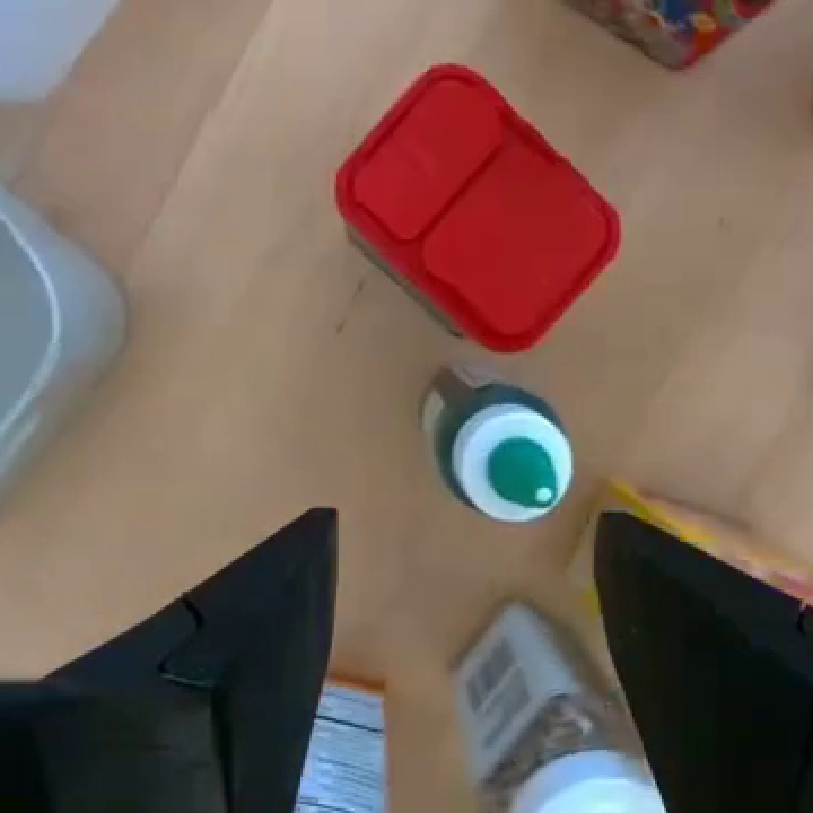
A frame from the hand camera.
Operator: how wide would u say the red-lidded jar at 475,204 is
[inches] Reply in plain English.
Robot: roughly 2.6 inches
Operator: Report the depth value at the small green-capped bottle at 509,459. [inches] Reply in plain English.
Robot: The camera is 6.7 inches from the small green-capped bottle at 509,459.
Operator: What is the distance between the red-lidded jar at 475,204 and the small green-capped bottle at 509,459, measured point to point in inches? Reply in plain English.
Robot: ~2.5 inches
Operator: How far does the red-lidded jar at 475,204 lie from the point of view of this shot in inches? Reply in plain English.
Robot: Roughly 7.0 inches.
